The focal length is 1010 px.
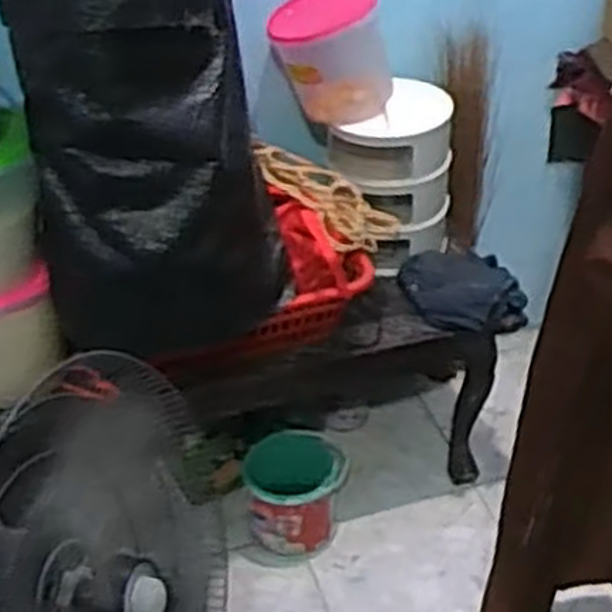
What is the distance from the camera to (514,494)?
54.49 inches

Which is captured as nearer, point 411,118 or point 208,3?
point 208,3

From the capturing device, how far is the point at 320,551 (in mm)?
1955

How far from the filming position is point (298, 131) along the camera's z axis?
2.003 m

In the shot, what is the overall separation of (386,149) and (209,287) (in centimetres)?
54.4

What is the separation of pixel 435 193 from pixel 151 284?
0.676m

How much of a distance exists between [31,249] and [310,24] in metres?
0.630

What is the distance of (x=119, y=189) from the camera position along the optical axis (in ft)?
4.993

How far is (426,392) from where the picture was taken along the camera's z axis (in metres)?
2.264

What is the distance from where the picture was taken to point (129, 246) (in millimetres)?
1503

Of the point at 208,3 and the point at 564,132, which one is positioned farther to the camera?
the point at 564,132

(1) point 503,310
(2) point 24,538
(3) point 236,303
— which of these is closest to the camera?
(2) point 24,538

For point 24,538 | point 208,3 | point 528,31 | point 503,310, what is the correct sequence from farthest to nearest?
point 528,31
point 503,310
point 208,3
point 24,538

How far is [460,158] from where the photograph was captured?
216.9 centimetres

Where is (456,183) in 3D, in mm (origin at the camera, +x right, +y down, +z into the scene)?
(326, -263, 2201)

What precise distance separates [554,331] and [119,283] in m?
0.651

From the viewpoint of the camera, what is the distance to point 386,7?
1.966m

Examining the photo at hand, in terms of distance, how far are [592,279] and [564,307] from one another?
0.078 meters

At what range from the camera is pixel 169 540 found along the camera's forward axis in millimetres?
1051

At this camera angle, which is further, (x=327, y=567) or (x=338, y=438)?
(x=338, y=438)

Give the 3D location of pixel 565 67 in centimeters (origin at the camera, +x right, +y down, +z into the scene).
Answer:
(55.6, -50.9, 218.5)

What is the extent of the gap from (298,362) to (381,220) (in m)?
0.307

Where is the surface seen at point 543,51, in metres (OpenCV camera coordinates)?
(0.496, -0.531, 2.139)
